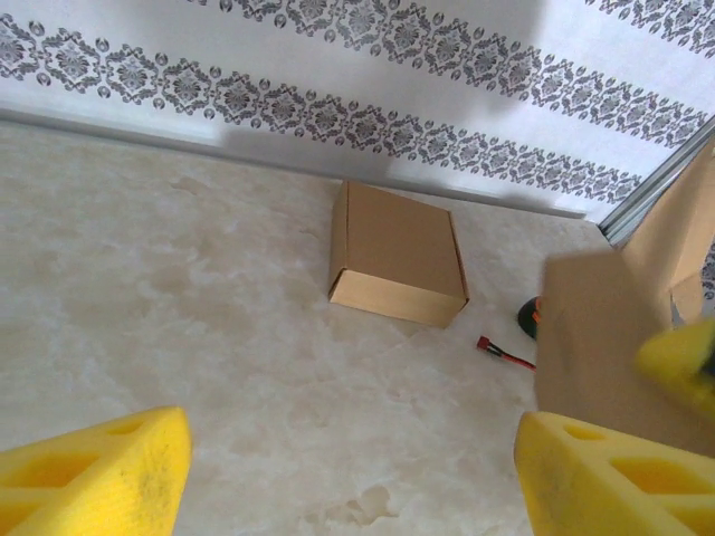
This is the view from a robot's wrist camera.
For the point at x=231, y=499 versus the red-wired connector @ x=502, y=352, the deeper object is the red-wired connector @ x=502, y=352.
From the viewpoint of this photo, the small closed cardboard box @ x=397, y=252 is 0.501 m away.
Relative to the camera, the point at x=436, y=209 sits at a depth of 0.585 m.
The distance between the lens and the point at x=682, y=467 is 0.068 m.
